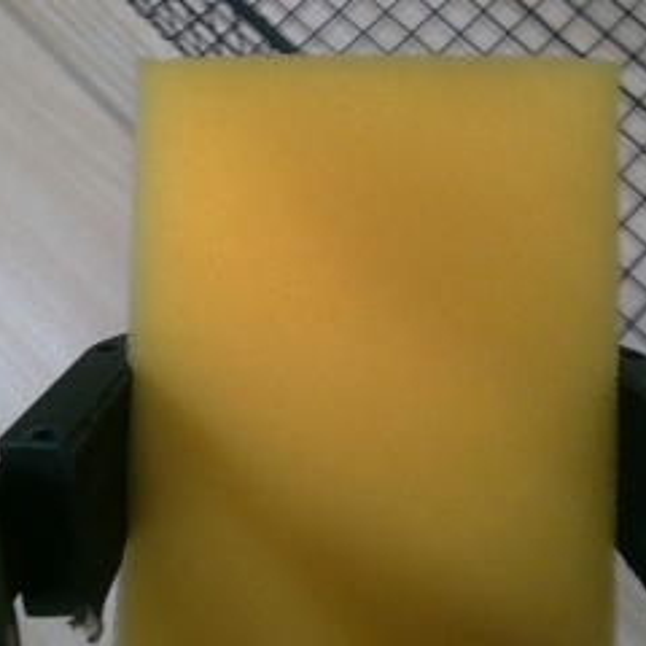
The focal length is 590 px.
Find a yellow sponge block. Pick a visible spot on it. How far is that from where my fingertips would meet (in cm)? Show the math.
Where the fingertips would meet: at (346, 356), depth ≈ 11.2 cm
Yellow sponge block: at (375, 281), depth ≈ 7.5 cm
Forward = object depth − fingertip depth = 7.5 − 11.2 = -3.7 cm
Right of the fingertips ≈ 0.1 cm
Down from the fingertips ≈ -1.2 cm
Total distance = √(forward² + right² + down²) = √((-3.7)² + 0.1² + (-1.2)²) = 3.9 cm
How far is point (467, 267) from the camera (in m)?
0.074
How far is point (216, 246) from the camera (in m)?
0.076
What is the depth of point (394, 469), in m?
0.075
